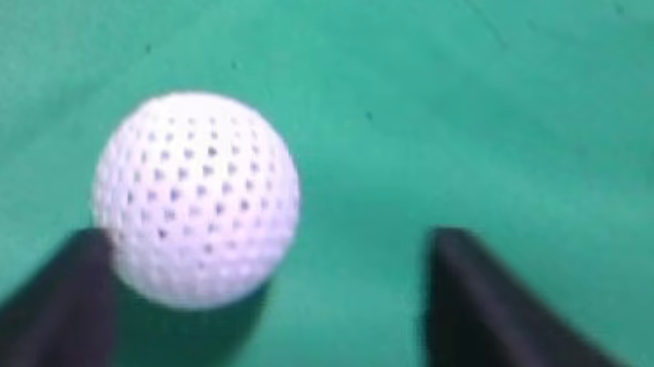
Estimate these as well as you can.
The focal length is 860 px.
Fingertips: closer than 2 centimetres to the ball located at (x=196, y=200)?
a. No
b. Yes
a
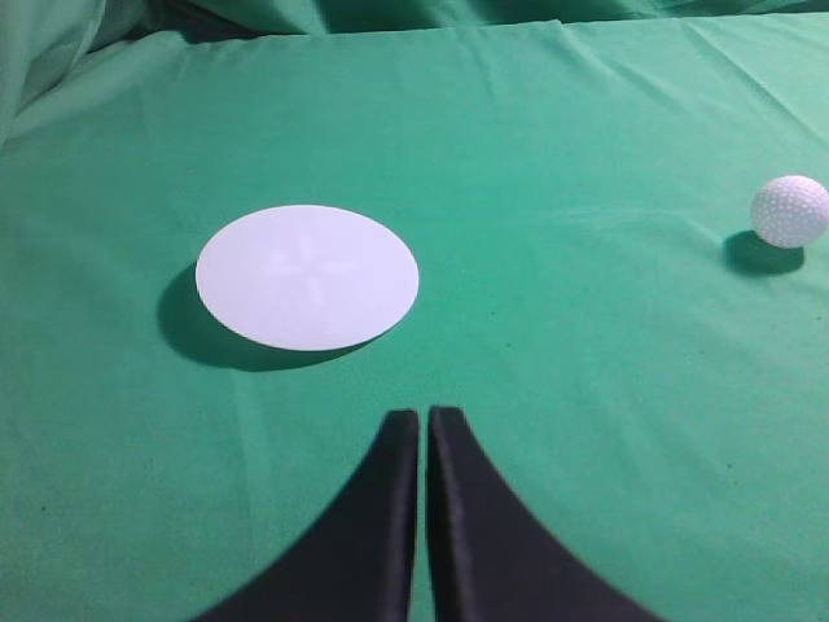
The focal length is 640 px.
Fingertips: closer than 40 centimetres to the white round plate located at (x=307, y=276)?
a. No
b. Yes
b
